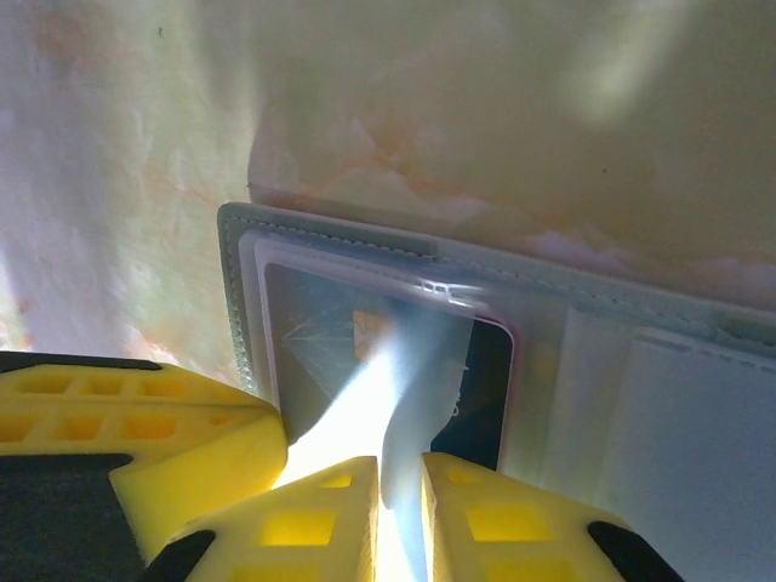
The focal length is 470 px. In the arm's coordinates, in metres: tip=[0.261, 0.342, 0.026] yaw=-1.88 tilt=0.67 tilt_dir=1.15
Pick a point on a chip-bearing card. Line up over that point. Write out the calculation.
Chip-bearing card: pixel (327, 352)
Where the gripper would land: (410, 467)
Gap right in the image ≈ -0.020 m
Gap up in the image ≈ 0.020 m
Image right, in the arm's axes = (cos(yaw), sin(yaw)) = (cos(-1.88), sin(-1.88)) = (-0.304, -0.953)
Image up, in the arm's axes = (-sin(yaw), cos(yaw)) = (0.953, -0.304)
Move = gap right · image right + gap up · image up = -0.020 · (-0.304, -0.953) + 0.020 · (0.953, -0.304) = (0.025, 0.013) m
New position = tip + move = (0.261, 0.342) + (0.025, 0.013) = (0.286, 0.355) m
Distance to move = √(0.025² + 0.013²) = 0.028 m
Lined up before the move (within 0.02 m)? 0.028 ≥ 0.02, so no
